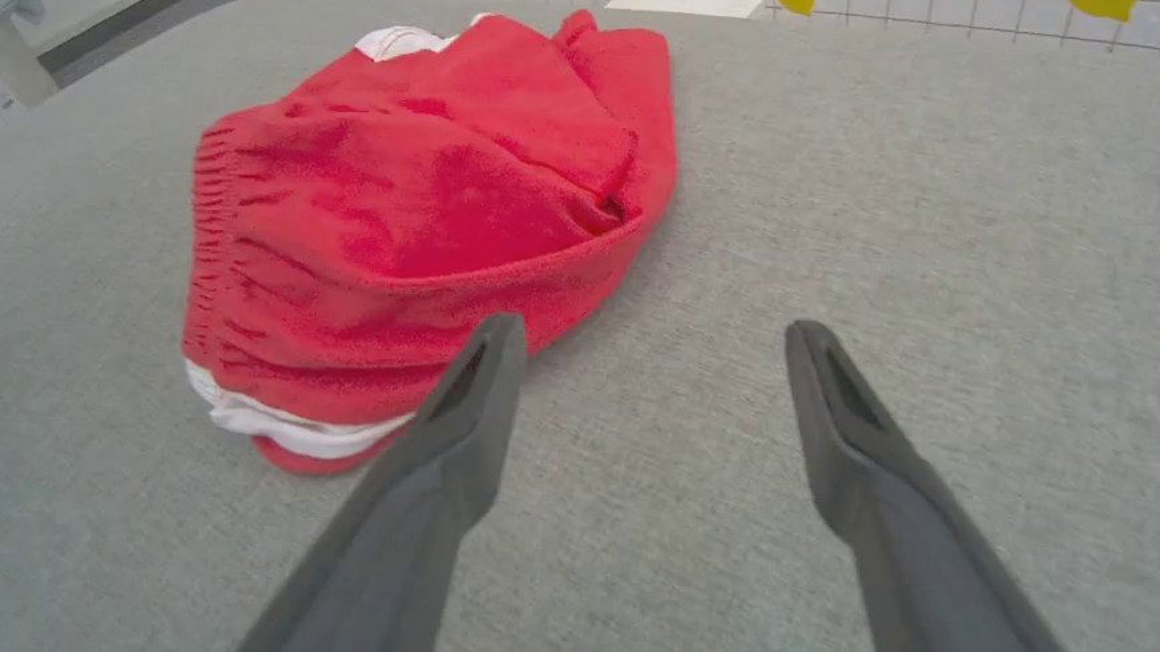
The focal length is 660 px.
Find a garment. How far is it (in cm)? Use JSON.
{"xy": [432, 194], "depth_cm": 20.7}
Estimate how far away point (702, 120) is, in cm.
29.3
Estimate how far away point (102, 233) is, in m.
0.33
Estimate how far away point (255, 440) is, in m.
0.21
